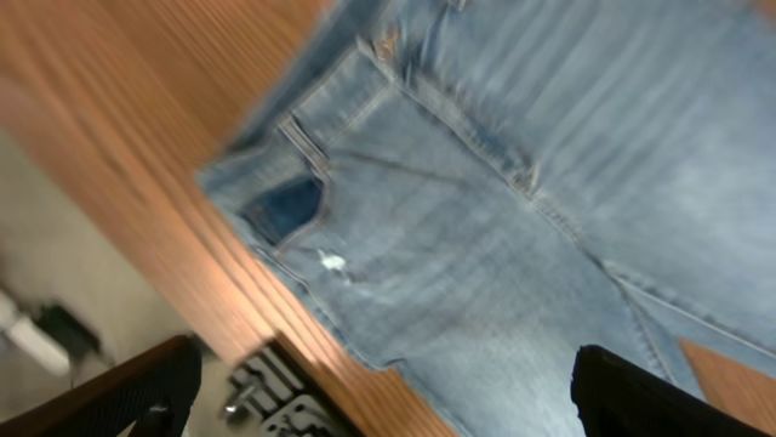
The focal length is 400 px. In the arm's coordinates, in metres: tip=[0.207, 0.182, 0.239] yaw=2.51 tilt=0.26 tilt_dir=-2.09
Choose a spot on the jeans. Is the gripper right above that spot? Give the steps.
Jeans: at (491, 181)
Going straight down, the gripper lands at: (397, 199)
Gap right in the image: about 0.081 m
Gap up in the image: about 0.017 m
Image right, in the arm's axes = (cos(yaw), sin(yaw)) = (cos(2.51), sin(2.51)) = (-0.807, 0.590)
Image up, in the arm's axes = (-sin(yaw), cos(yaw)) = (-0.590, -0.807)
Move = gap right * image right + gap up * image up = 0.081 * (-0.807, 0.590) + 0.017 * (-0.590, -0.807) = (-0.075, 0.034) m
Target = tip + move = (0.207, 0.182) + (-0.075, 0.034) = (0.132, 0.216) m
Length of the move = sqrt((-0.075)^2 + 0.034^2) = 0.082 m
Lined up (within 0.02 m)? 0.082 >= 0.02, so no
